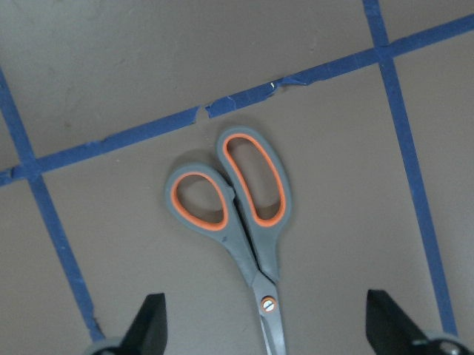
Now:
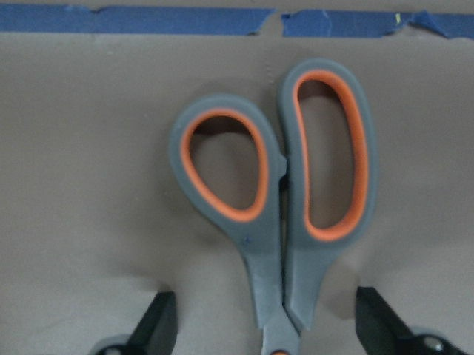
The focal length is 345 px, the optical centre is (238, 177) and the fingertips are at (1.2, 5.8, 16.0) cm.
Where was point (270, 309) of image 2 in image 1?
[252, 274]
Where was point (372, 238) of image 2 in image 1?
[302, 215]
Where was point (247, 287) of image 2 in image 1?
[234, 265]
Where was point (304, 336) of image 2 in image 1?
[277, 283]
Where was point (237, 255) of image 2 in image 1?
[221, 249]
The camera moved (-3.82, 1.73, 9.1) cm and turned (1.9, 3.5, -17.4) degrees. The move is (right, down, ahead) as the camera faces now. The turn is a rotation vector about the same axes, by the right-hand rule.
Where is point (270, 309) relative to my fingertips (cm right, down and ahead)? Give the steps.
In image 1: (252, 274)
Lens distortion: small
Corrected for the turn = (252, 274) rotated by (-1.9, -3.5, 17.4) degrees = (200, 283)
Parallax in x = 200 - 270 = -70 px
Pixels from centre = 200 - 238 = -38 px
Depth = (focal length * move right - pixels from centre * move ahead) / parallax = (345 * (-3.82) - (-38) * 9.1) / (-70) = (-1317.9 - (-345.8)) / (-70) = -972.1 / (-70) = 13.9 cm
Right of the camera = (x - centre x) * depth / focal length = (270 - 238) * 13.9 / 345 = 1.3 cm
Down from the camera = (y - centre y) * depth / focal length = (309 - 177) * 13.9 / 345 = 5.3 cm
From the fingertips = (right, down, depth) - fingertips = (1.3, 5.3, 13.9) - (1.2, 5.8, 16.0) = (0.1, -0.5, -2.1) cm
Would the fingertips close on that exact spot? yes
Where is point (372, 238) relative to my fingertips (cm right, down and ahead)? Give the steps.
In image 1: (302, 215)
Lens distortion: small
Corrected for the turn = (302, 215) rotated by (-1.9, -3.5, 17.4) degrees = (265, 240)
Parallax in x = 265 - 372 = -107 px
Pixels from centre = 265 - 238 = 27 px
Depth = (focal length * move right - pixels from centre * move ahead) / parallax = (345 * (-3.82) - 27 * 9.1) / (-107) = (-1317.9 - 245.7) / (-107) = -1563.6 / (-107) = 14.6 cm
Right of the camera = (x - centre x) * depth / focal length = (372 - 238) * 14.6 / 345 = 5.7 cm
Down from the camera = (y - centre y) * depth / focal length = (238 - 177) * 14.6 / 345 = 2.6 cm
From the fingertips = (right, down, depth) - fingertips = (5.7, 2.6, 14.6) - (1.2, 5.8, 16.0) = (4.5, -3.2, -1.4) cm
Would the fingertips close on that exact spot? no
